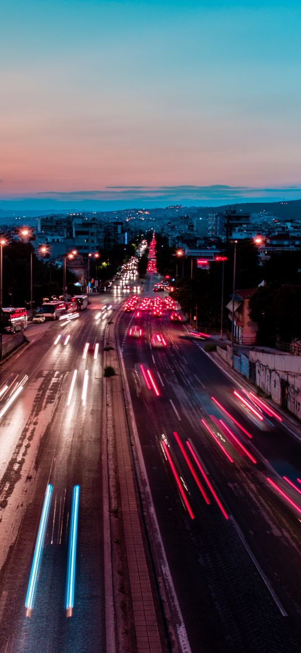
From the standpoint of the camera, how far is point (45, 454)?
1717cm

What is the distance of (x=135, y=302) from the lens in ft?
260

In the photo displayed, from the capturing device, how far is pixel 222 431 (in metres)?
20.0

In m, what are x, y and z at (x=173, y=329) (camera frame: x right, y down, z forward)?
(2.22, 0.32, 52.72)

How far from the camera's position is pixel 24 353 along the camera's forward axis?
36719 mm

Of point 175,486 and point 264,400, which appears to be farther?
point 264,400

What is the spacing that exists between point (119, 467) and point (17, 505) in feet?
12.0

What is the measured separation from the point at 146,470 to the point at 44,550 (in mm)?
5152

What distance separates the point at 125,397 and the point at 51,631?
1632cm

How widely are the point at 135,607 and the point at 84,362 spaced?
2468 centimetres

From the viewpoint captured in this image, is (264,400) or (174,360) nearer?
(264,400)

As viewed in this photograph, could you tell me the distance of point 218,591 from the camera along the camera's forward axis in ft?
32.8

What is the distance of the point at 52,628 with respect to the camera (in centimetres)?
879

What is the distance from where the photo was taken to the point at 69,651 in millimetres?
8336

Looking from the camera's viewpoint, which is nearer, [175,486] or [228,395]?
[175,486]

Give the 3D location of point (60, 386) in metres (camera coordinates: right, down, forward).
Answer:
(-4.46, 2.96, 26.98)

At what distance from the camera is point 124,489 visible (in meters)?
14.5

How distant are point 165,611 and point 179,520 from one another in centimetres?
337

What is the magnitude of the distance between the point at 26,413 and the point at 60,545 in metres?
10.8

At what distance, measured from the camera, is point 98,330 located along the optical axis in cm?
4909

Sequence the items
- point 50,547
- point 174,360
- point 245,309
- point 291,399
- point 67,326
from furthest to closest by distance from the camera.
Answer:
point 67,326 → point 245,309 → point 174,360 → point 291,399 → point 50,547

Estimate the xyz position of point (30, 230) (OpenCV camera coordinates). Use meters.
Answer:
(-11.15, -8.91, 50.75)

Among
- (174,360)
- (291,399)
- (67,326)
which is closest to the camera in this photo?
(291,399)
